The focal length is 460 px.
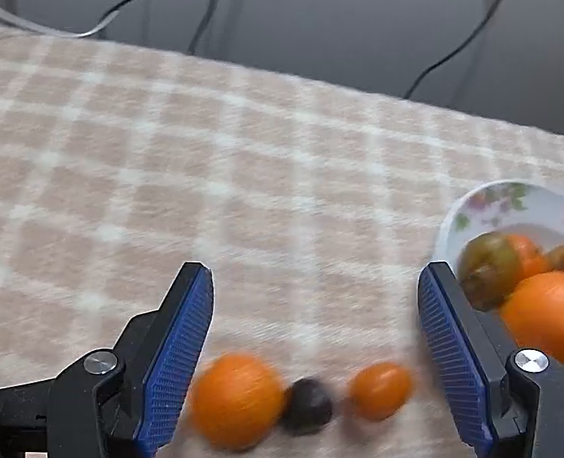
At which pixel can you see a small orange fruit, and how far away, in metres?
[381,390], 0.182 metres

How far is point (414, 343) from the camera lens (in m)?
0.22

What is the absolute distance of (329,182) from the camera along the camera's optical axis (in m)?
0.27

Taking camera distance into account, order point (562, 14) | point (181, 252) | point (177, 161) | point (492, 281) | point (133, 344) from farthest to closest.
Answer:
point (562, 14), point (177, 161), point (181, 252), point (492, 281), point (133, 344)

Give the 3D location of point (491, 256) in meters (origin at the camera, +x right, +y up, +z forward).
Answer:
(0.097, -0.015, 0.199)

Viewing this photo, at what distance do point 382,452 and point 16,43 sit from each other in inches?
13.44

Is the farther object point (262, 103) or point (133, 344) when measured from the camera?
point (262, 103)

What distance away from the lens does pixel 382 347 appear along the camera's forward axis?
21.5 centimetres

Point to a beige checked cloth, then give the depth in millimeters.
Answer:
(62, 180), 226 millimeters

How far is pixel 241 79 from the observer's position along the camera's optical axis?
0.31 metres

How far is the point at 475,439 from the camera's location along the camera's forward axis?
0.07m

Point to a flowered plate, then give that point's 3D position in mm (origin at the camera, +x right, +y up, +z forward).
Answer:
(483, 204), at (116, 12, 249)

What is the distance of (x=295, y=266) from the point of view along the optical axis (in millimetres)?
232

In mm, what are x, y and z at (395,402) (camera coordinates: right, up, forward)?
(46, -75, 183)

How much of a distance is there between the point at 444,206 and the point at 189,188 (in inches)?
6.26

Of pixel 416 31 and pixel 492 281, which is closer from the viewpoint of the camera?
pixel 492 281

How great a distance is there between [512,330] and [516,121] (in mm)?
469

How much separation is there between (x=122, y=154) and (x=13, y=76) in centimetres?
10.8

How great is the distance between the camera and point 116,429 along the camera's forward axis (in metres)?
0.07

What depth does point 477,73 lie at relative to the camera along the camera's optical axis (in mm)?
496
